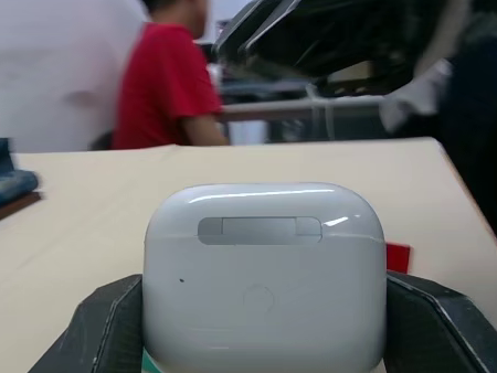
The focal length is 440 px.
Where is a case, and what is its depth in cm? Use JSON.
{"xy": [263, 285], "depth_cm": 8.9}
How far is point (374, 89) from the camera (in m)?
0.185
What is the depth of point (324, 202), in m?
0.091
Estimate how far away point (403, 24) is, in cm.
16.5
